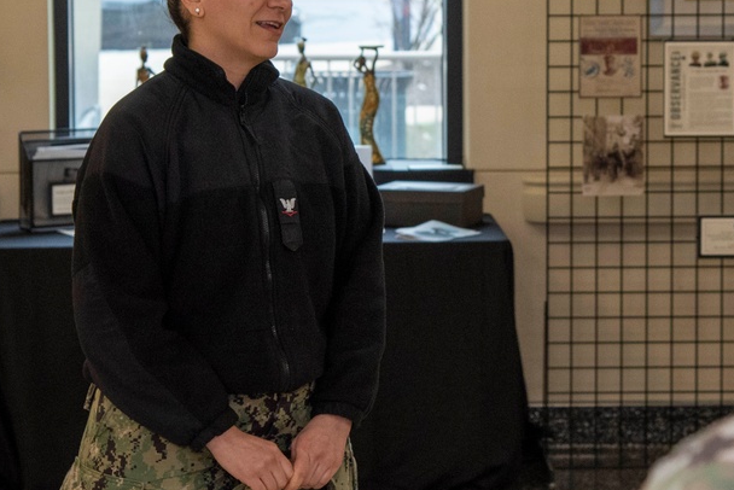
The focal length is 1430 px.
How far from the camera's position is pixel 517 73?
4.85 meters

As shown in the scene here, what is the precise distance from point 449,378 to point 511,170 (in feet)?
3.07

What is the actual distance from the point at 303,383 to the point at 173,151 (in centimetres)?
38

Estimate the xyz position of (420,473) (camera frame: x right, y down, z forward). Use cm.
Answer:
(16, 69, 433)

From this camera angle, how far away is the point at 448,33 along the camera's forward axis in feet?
16.5

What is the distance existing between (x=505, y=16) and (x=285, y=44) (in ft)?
2.64

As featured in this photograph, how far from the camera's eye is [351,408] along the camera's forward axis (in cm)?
210

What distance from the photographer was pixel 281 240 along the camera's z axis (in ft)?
6.61

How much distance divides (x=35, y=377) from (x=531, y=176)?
5.83 ft

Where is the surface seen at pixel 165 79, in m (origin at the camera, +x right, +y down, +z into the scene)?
(-0.29, -0.24, 2.08)

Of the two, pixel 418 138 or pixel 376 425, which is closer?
pixel 376 425

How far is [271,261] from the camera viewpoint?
201cm

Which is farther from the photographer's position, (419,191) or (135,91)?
(419,191)

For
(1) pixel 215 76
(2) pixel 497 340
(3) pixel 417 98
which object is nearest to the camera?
(1) pixel 215 76

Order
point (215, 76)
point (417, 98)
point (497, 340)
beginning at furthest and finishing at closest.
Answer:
point (417, 98)
point (497, 340)
point (215, 76)

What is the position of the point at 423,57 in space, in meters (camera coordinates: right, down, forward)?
(0.20, -0.67, 5.09)

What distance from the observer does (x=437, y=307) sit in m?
4.26

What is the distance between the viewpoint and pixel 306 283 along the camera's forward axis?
2.05 meters

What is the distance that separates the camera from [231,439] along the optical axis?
6.49ft

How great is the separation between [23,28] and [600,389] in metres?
2.31

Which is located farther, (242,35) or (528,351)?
(528,351)

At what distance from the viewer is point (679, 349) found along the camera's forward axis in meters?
4.93

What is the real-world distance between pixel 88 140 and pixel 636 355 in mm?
1982
